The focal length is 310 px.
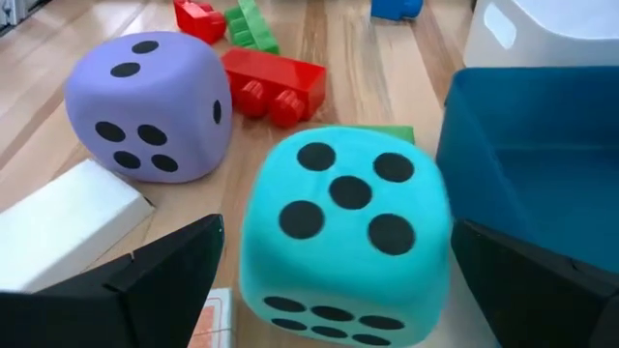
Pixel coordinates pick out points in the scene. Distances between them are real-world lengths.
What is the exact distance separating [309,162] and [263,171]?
19 millimetres

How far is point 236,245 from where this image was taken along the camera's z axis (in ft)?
0.653

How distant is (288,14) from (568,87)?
1.048 feet

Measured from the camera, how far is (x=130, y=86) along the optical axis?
0.578ft

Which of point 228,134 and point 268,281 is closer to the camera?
point 268,281

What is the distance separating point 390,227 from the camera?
11.7cm

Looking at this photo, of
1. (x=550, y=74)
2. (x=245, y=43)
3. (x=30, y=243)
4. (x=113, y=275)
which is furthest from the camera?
(x=245, y=43)

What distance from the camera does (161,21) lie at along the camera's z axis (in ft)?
1.310

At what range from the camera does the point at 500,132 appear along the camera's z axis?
0.778 feet

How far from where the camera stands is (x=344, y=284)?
10.8 cm

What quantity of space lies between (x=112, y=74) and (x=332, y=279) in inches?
6.70

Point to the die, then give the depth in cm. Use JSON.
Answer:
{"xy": [344, 227], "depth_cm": 11.6}

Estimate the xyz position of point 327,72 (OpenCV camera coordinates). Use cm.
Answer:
(1.6, -10.4, 32.2)

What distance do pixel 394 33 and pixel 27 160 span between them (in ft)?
1.247

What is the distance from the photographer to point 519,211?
0.133 metres

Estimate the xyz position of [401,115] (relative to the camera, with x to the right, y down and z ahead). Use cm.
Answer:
(7.9, -5.2, 27.8)

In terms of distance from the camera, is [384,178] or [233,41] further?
[233,41]

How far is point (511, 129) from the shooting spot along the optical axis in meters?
0.235
